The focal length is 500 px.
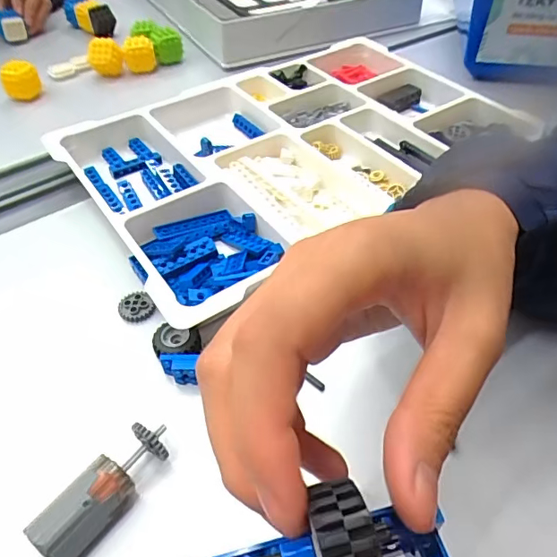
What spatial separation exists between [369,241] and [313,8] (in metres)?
0.565

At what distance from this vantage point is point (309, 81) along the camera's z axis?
536mm

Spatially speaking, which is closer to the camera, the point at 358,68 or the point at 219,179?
the point at 219,179

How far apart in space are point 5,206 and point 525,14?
0.530 m

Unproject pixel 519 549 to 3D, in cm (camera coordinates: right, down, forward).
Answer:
(11.5, 13.0, 23.9)

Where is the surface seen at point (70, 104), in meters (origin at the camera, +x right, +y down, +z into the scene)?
(-0.243, -0.203, 0.582)

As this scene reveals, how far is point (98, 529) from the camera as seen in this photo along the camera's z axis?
9.39 inches

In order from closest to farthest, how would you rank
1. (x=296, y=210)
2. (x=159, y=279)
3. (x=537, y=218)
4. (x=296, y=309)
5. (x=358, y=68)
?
(x=296, y=309), (x=537, y=218), (x=159, y=279), (x=296, y=210), (x=358, y=68)

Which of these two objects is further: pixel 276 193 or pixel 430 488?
pixel 276 193

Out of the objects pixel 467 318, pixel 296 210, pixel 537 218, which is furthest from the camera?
pixel 296 210

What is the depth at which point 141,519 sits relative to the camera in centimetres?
24.9

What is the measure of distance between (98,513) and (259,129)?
361 millimetres

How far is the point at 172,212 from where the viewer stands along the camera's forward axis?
0.385 metres

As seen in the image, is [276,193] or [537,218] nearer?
[537,218]

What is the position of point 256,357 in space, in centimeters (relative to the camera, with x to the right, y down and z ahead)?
(-0.5, 1.9, 12.1)

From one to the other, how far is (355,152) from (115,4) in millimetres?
651

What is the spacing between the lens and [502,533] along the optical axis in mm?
242

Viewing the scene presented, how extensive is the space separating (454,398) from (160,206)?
0.289m

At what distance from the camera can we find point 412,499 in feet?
0.429

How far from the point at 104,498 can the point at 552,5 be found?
0.577m

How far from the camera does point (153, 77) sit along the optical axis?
23.03 inches

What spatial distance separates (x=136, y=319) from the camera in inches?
13.32

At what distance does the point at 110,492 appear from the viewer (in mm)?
243
